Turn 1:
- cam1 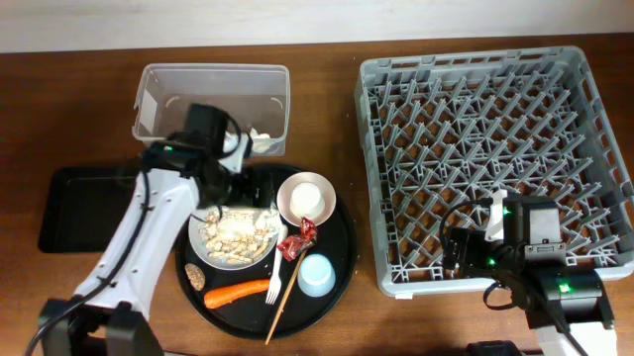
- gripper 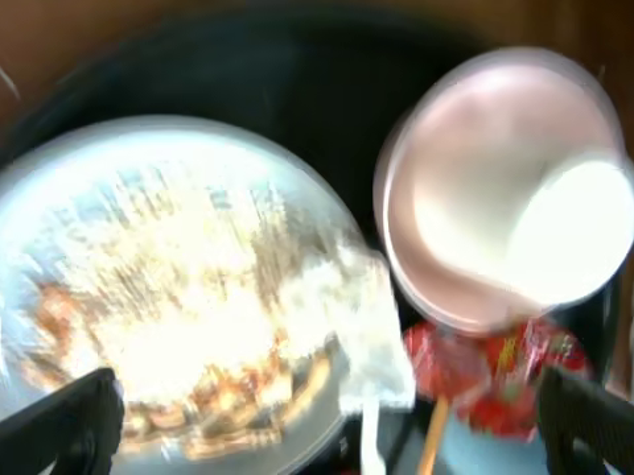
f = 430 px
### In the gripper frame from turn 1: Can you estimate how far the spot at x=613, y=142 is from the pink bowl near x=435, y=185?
~90 mm.

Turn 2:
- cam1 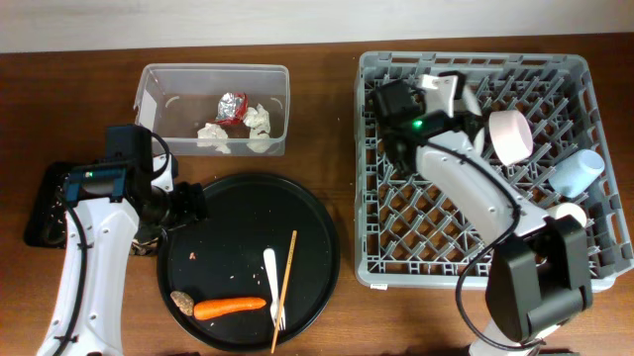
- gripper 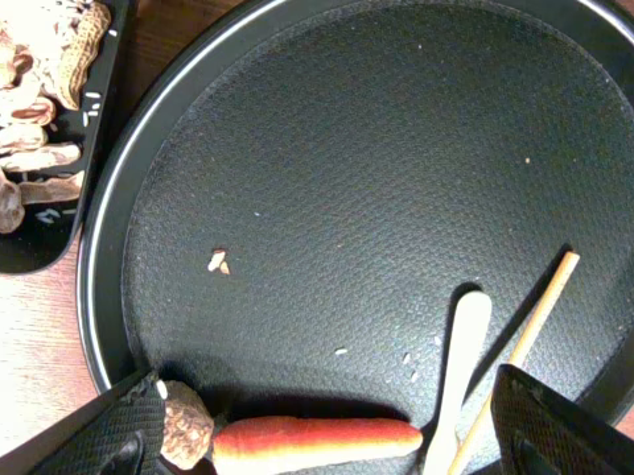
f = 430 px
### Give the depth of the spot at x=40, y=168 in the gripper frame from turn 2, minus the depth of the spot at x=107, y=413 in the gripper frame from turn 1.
113 mm.

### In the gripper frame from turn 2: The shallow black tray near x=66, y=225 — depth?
~208 mm.

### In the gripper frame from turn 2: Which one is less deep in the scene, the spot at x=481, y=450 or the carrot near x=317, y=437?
The carrot near x=317, y=437.

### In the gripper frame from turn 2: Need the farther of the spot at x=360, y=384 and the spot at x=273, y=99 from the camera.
The spot at x=360, y=384.

